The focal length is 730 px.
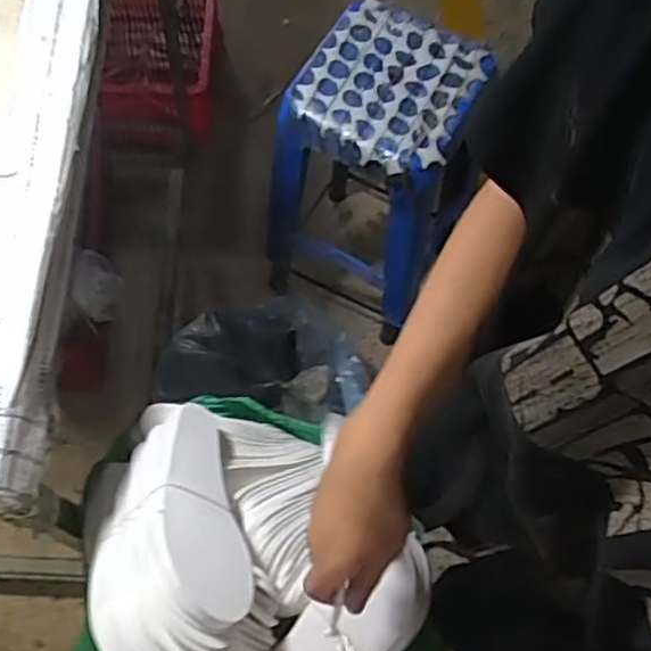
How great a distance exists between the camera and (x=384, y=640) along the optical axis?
0.640m

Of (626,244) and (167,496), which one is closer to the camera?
(626,244)

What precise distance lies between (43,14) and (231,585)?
618 millimetres

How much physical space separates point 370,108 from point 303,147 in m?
0.119

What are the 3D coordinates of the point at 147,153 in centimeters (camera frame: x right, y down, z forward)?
(-44.0, -42.4, 180.4)

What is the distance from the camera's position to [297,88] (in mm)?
1115

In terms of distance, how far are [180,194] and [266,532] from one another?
1.173 metres

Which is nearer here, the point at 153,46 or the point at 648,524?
the point at 648,524

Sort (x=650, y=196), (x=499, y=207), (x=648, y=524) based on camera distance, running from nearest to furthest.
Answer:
1. (x=650, y=196)
2. (x=648, y=524)
3. (x=499, y=207)

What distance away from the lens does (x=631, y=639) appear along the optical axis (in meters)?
0.413

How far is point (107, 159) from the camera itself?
1.744 meters

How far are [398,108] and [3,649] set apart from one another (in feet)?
3.884

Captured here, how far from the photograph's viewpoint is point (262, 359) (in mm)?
1341

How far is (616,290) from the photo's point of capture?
1.017ft

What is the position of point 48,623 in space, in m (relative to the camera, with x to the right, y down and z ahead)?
(-0.522, 0.560, 1.329)

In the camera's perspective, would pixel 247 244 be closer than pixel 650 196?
No

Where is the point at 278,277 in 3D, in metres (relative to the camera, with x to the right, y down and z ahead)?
(-0.107, -0.108, 1.646)

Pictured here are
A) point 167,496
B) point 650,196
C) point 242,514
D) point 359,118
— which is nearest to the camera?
point 650,196

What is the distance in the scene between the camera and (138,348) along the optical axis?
1449 millimetres

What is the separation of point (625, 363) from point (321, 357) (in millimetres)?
1051

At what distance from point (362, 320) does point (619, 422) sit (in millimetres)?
1270

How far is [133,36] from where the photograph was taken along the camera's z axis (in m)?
1.865

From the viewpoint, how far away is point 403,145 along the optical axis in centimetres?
109.0
